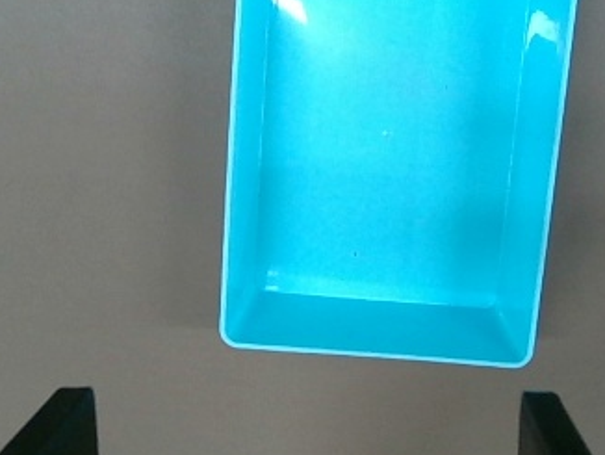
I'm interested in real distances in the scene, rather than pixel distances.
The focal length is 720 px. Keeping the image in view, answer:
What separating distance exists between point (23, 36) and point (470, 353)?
0.46 meters

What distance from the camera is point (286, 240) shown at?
25.55 inches

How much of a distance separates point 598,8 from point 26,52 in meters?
0.49

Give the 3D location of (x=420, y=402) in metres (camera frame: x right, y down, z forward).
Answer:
(0.110, 0.160, 0.677)

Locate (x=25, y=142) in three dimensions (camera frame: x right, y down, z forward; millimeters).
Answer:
(-242, -76, 641)

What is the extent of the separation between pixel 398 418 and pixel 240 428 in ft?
0.48

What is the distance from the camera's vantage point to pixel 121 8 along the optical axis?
607 mm

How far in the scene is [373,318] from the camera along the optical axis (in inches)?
24.43

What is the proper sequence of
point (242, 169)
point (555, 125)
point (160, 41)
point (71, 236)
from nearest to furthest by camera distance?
point (555, 125), point (242, 169), point (160, 41), point (71, 236)

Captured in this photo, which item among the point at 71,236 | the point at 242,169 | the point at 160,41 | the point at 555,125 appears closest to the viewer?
the point at 555,125

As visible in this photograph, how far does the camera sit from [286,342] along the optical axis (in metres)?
0.57

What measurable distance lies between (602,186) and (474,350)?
0.616ft

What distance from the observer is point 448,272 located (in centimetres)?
64.4

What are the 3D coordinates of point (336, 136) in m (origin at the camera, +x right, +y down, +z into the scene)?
(0.030, -0.079, 0.622)

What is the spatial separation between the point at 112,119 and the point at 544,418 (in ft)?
1.82

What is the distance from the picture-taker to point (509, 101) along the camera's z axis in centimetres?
60.3

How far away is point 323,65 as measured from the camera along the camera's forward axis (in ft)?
1.99

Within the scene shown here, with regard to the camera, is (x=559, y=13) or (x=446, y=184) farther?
(x=446, y=184)

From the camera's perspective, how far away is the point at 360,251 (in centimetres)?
64.6

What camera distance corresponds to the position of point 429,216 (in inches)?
24.91

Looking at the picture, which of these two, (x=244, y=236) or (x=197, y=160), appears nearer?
(x=244, y=236)

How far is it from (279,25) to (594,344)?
15.89 inches

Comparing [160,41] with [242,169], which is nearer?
[242,169]
